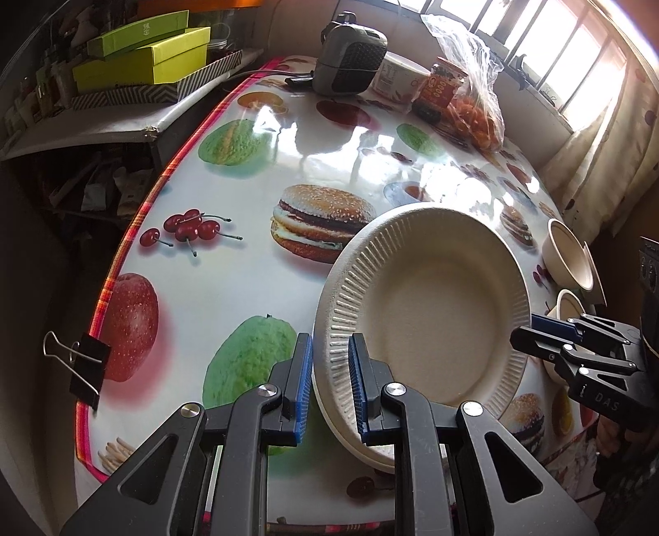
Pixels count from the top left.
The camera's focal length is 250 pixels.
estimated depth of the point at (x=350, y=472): 128 millimetres
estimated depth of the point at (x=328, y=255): 197 millimetres
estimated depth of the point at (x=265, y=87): 308 millimetres
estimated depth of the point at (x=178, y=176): 196 millimetres
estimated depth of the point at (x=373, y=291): 142 millimetres
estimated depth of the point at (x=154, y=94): 239 millimetres
